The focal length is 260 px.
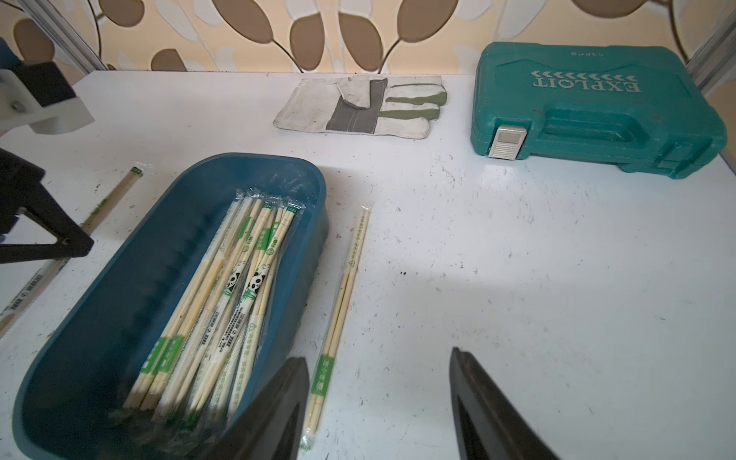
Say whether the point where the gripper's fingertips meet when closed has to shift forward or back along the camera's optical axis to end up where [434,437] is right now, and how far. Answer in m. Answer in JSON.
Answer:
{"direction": "forward", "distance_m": 0.095}

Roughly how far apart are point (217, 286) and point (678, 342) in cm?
41.4

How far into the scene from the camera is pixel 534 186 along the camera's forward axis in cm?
30.8

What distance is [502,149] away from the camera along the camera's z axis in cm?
31.7

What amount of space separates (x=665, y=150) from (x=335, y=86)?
1.442 feet

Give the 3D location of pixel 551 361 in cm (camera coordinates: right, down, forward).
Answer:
(14.6, 10.4, 21.1)

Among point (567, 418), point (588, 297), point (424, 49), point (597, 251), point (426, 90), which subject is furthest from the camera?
point (424, 49)

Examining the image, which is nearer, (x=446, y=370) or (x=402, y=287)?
(x=446, y=370)

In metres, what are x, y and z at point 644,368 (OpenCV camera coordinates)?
(0.213, 0.106, 0.203)

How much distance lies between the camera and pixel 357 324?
0.239m

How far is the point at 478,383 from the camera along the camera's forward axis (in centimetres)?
8.1

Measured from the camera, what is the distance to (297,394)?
0.087m

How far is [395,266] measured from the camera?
0.875 ft

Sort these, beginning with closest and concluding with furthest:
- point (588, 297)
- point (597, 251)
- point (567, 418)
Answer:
point (567, 418), point (588, 297), point (597, 251)

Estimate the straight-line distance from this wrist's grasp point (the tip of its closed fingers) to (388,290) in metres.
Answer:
0.159

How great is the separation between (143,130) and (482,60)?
0.560 meters

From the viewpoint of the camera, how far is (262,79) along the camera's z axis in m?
0.498

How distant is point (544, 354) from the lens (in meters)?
0.214

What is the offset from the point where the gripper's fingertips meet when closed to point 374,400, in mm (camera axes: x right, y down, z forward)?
(0, 80, 111)

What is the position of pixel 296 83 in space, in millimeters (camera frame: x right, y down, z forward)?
(-143, -246, 477)

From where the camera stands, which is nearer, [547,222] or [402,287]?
[402,287]

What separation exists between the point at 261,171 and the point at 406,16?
34.1 cm

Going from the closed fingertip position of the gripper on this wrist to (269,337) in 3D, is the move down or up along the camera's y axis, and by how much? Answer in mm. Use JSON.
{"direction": "down", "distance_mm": 23}

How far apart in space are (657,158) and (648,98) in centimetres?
6.7

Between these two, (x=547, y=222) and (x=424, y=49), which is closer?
(x=547, y=222)

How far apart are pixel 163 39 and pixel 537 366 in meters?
0.775

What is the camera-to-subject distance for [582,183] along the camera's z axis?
0.305m
